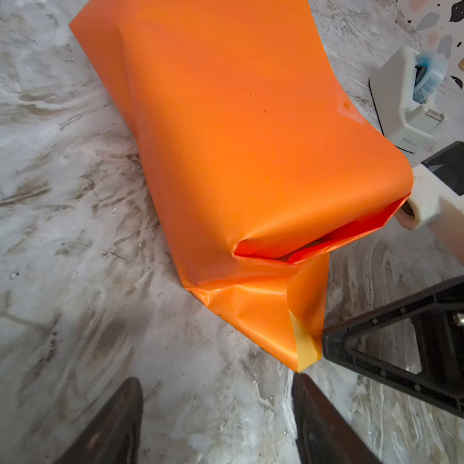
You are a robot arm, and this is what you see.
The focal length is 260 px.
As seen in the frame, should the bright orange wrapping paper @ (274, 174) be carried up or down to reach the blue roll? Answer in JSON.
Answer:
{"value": "up"}
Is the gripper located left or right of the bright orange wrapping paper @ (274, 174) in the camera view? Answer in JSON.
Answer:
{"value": "left"}
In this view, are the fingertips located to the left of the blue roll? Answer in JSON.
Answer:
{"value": true}
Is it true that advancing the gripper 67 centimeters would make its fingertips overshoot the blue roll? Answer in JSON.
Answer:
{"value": true}
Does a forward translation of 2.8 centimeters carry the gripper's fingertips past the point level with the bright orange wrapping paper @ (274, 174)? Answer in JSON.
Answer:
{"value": false}
